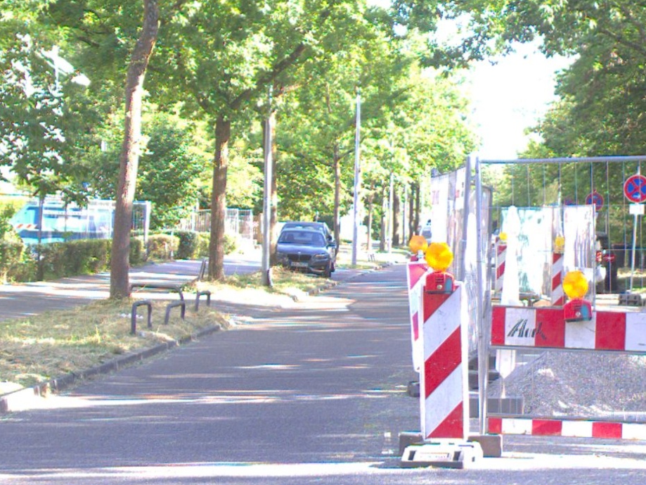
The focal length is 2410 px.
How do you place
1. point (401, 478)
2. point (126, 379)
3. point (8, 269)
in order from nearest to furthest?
point (401, 478)
point (126, 379)
point (8, 269)

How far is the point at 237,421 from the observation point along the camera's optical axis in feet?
64.7

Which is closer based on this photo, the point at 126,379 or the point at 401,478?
the point at 401,478

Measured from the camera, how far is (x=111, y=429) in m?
19.1

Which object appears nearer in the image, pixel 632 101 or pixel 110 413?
pixel 110 413

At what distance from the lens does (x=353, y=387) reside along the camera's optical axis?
78.1 ft

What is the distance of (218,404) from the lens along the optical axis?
21.4 metres

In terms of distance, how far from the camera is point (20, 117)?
5643 cm

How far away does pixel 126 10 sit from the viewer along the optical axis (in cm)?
4965

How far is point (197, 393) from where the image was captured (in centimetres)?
2313

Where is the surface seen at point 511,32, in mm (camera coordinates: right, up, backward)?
(3967, 4398, -50725)

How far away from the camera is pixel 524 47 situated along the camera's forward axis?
50.9 meters

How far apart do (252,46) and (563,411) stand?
95.5 ft

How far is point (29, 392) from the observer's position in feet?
71.1

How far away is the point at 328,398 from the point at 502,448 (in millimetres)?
6178

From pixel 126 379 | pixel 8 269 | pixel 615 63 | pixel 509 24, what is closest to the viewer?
pixel 126 379

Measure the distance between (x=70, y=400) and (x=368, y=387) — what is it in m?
3.10

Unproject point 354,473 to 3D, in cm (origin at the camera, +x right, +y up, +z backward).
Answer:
(20, -146, -1531)

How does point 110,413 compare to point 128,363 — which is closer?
point 110,413

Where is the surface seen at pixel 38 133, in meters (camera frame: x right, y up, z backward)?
(-6.69, 2.55, -56.76)

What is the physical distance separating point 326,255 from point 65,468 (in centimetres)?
5288

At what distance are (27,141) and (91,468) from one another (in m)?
47.5

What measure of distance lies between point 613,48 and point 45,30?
21353mm
